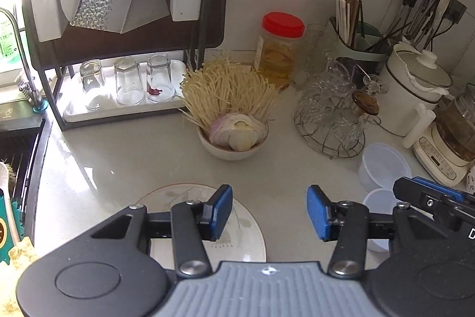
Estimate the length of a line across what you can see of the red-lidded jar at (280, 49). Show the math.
Actual size ≈ 8.6 cm
Opposite edges: (258, 43), (296, 54)
Size in pixels = √((296 − 258)² + (54 − 43)²) = 40 px
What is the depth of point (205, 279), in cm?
5.5
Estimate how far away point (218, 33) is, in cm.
47.7
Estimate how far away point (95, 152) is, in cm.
37.2
